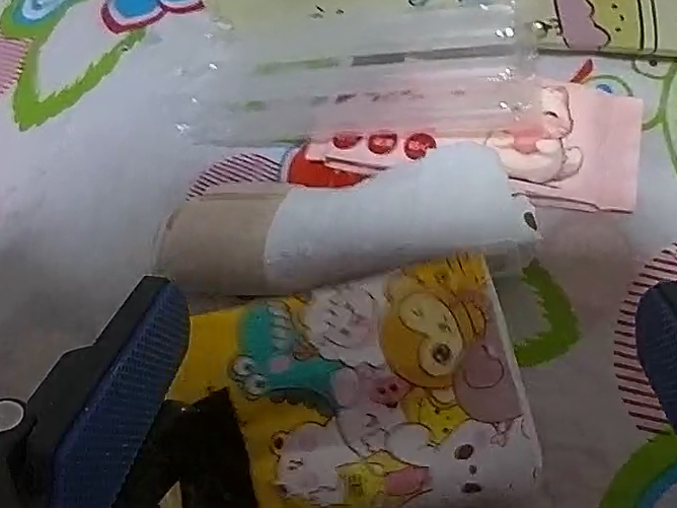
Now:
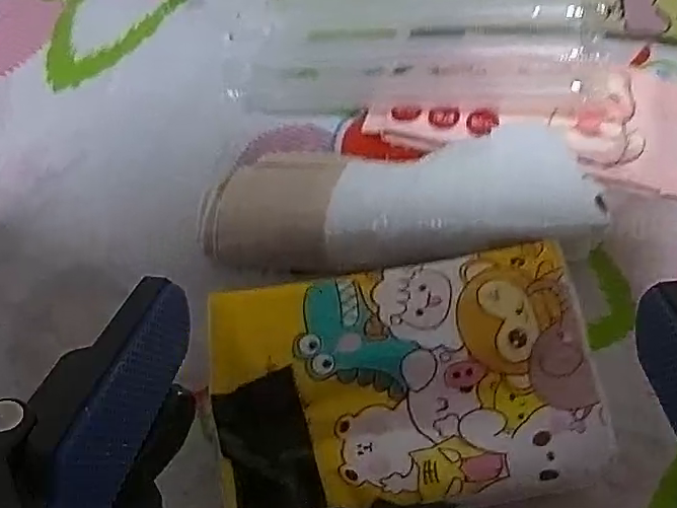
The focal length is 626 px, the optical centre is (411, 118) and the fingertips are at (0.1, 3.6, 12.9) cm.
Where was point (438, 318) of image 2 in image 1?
[362, 336]
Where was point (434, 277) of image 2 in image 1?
[359, 296]
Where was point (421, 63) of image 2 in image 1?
[361, 90]
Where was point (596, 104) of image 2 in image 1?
[531, 122]
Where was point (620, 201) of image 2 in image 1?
[557, 217]
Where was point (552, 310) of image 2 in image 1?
[475, 324]
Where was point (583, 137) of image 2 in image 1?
[519, 155]
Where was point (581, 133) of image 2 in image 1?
[517, 151]
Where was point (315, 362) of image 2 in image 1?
[249, 383]
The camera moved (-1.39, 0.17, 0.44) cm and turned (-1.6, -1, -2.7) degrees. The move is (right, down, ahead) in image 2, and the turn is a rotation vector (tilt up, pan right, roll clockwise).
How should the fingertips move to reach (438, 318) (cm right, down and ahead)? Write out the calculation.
In image 1: (362, 336)
Lens distortion: small
Corrected for the turn = (362, 336) rotated by (1.6, 1, 2.7) degrees = (364, 314)
Parallax in x = 364 - 438 = -74 px
Pixels from centre = 364 - 411 = -47 px
Depth = (focal length * move right - pixels from centre * move ahead) / parallax = (626 * (-1.39) - (-47) * 0.44) / (-74) = (-870.14 - (-20.68)) / (-74) = -849.46 / (-74) = 11.5 cm
Right of the camera = (x - centre x) * depth / focal length = (438 - 411) * 11.5 / 626 = 0.5 cm
Down from the camera = (y - centre y) * depth / focal length = (318 - 118) * 11.5 / 626 = 3.7 cm
From the fingertips = (right, down, depth) - fingertips = (0.5, 3.7, 11.5) - (0.1, 3.6, 12.9) = (0.4, 0.1, -1.4) cm
Would the fingertips close on that exact spot? yes
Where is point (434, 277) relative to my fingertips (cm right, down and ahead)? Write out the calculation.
In image 1: (359, 296)
Lens distortion: small
Corrected for the turn = (359, 296) rotated by (1.6, 1, 2.7) degrees = (362, 275)
Parallax in x = 362 - 434 = -72 px
Pixels from centre = 362 - 411 = -49 px
Depth = (focal length * move right - pixels from centre * move ahead) / parallax = (626 * (-1.39) - (-49) * 0.44) / (-72) = (-870.14 - (-21.56)) / (-72) = -848.58 / (-72) = 11.8 cm
Right of the camera = (x - centre x) * depth / focal length = (434 - 411) * 11.8 / 626 = 0.4 cm
Down from the camera = (y - centre y) * depth / focal length = (277 - 118) * 11.8 / 626 = 3.0 cm
From the fingertips = (right, down, depth) - fingertips = (0.4, 3.0, 11.8) - (0.1, 3.6, 12.9) = (0.3, -0.6, -1.1) cm
Would the fingertips close on that exact spot? yes
